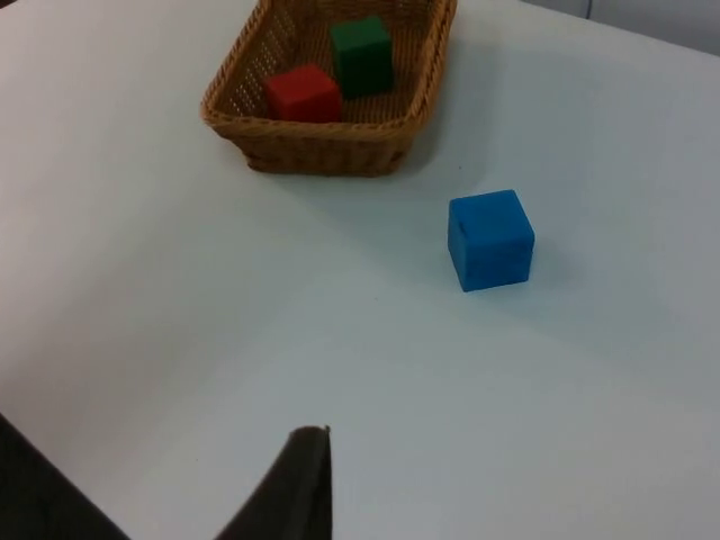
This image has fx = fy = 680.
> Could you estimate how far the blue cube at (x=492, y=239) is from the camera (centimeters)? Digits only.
47.3
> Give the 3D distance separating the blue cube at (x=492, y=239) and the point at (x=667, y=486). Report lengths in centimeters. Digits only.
18.7
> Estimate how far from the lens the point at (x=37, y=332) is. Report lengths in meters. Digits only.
0.516
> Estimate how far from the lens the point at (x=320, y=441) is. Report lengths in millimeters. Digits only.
110
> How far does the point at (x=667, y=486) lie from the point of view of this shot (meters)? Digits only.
0.398
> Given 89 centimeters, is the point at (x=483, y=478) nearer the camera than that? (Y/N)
Y
